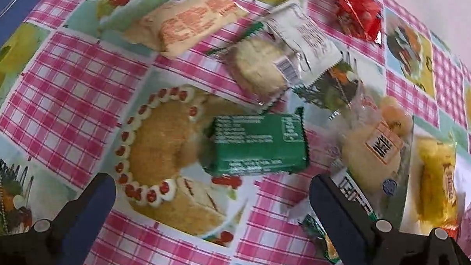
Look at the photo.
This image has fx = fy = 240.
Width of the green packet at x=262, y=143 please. ~4.2 cm
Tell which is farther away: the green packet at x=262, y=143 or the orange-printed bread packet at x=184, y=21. the orange-printed bread packet
